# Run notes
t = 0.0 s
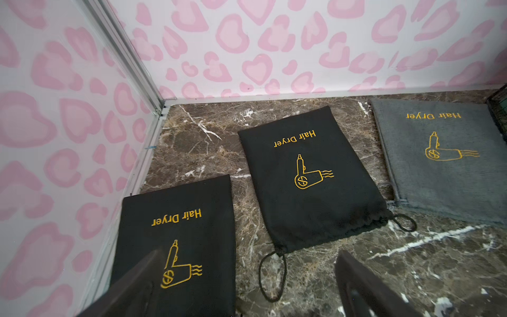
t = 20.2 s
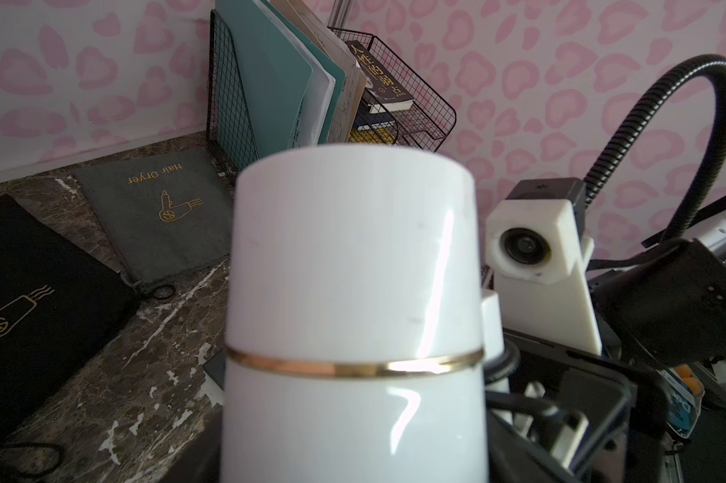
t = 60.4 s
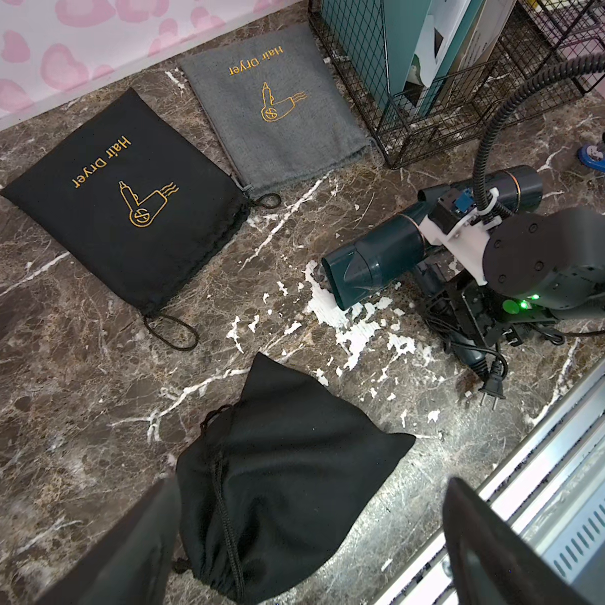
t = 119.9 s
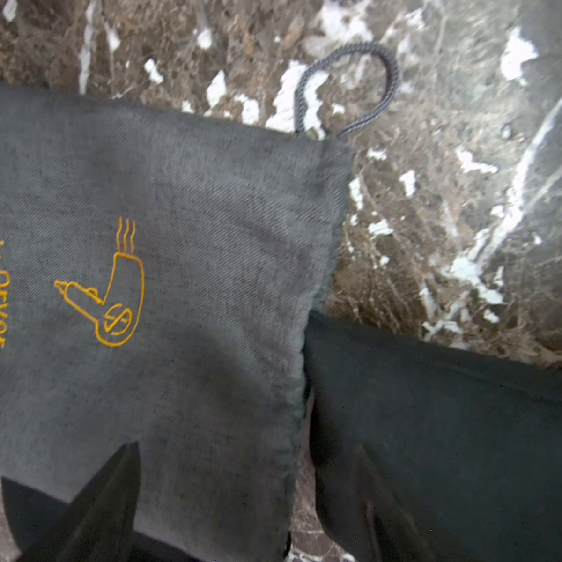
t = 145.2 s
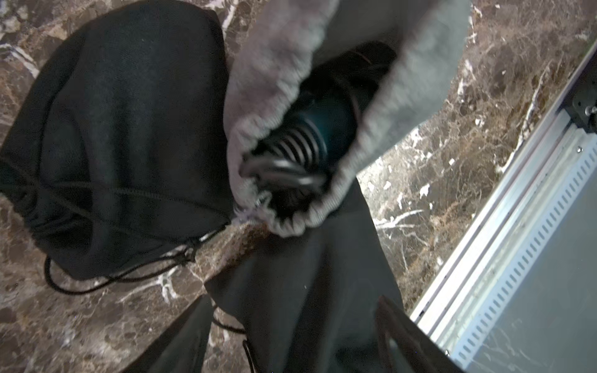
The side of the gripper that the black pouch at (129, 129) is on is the left.
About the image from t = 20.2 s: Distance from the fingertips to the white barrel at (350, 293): 0.05 m.
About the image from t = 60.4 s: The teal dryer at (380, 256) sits 0.33 m from the gripper's fingertips.
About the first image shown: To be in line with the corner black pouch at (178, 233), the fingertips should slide 0.12 m to the left.
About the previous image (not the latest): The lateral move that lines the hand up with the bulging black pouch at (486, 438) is 0.09 m to the right.
